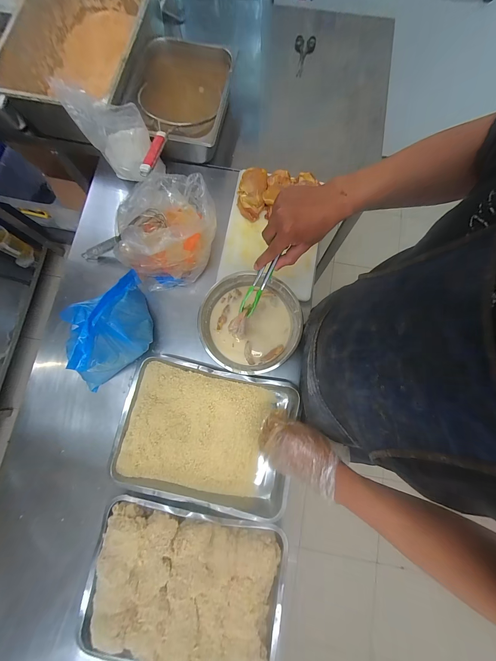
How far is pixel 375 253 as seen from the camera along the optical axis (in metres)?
1.453

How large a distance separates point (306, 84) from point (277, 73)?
14.5 centimetres

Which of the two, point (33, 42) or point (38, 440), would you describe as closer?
point (38, 440)

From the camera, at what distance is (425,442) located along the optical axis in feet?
0.704

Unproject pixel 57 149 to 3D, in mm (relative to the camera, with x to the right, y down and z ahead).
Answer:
(-577, -547, 756)

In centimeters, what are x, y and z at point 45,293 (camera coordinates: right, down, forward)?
(-123.6, -22.7, 152.7)

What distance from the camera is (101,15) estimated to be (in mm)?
759

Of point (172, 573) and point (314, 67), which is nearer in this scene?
point (172, 573)

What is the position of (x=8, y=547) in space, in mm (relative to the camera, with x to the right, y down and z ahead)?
(-520, 471, 542)

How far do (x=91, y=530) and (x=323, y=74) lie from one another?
5.786 ft

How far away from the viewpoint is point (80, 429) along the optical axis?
600 mm

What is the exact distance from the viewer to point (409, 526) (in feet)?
1.127

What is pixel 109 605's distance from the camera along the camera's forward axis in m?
0.478

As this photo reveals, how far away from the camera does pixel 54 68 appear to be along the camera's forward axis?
2.363 feet

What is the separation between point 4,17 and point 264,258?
1.047 m

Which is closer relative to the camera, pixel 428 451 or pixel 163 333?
pixel 428 451

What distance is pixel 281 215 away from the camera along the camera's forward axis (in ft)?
1.241

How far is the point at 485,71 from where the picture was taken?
118.0 centimetres

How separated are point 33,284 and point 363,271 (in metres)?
1.971

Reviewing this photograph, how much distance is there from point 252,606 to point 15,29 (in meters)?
1.392

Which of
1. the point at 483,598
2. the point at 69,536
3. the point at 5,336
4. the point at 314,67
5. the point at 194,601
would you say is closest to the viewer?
the point at 483,598

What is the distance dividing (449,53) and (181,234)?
1.582 metres

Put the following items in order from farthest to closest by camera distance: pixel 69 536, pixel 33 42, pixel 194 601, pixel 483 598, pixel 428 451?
pixel 33 42 > pixel 69 536 > pixel 194 601 > pixel 483 598 > pixel 428 451
